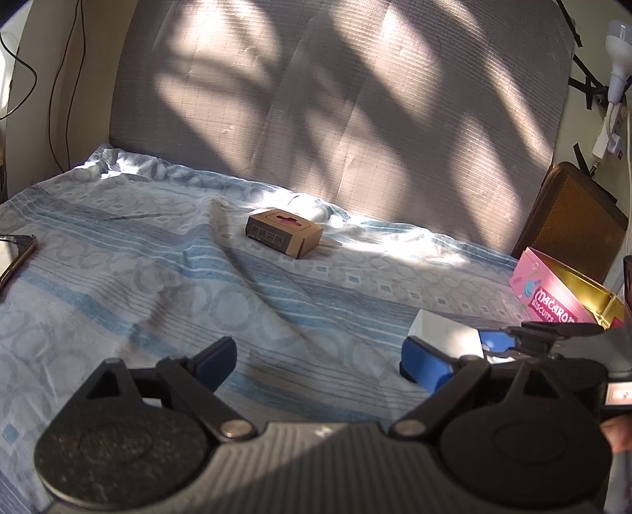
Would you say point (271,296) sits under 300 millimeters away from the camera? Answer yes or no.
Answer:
Yes.
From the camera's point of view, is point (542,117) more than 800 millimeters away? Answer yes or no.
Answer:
No.
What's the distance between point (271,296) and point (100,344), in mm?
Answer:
Best guess: 133 millimeters.
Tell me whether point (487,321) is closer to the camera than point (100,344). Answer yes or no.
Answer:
No.
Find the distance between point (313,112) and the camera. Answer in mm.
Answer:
384 millimeters or so.
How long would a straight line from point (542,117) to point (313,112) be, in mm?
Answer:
Around 398 millimeters, point to point.
